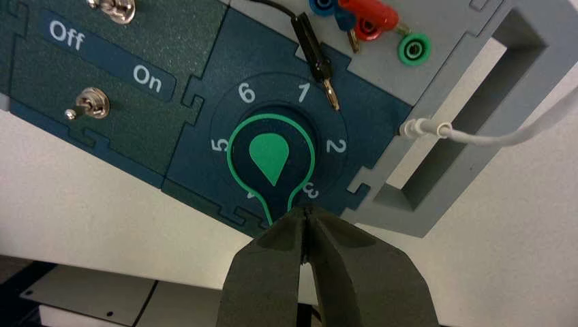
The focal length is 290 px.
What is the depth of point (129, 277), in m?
0.539
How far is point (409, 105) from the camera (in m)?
0.139
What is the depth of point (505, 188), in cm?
23.5
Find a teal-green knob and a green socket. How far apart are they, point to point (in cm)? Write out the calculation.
Teal-green knob: pixel (272, 159), depth ≈ 13.5 cm
Green socket: pixel (415, 48), depth ≈ 13.1 cm
Gap across the image ≈ 8.2 cm
Depth gap = 13.5 - 13.1 = 0.4 cm
Total distance = √(gap across the image² + depth gap²) = √(8.2² + 0.4²) = 8.2 cm
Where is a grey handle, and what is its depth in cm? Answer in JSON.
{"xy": [498, 102], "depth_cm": 13.4}
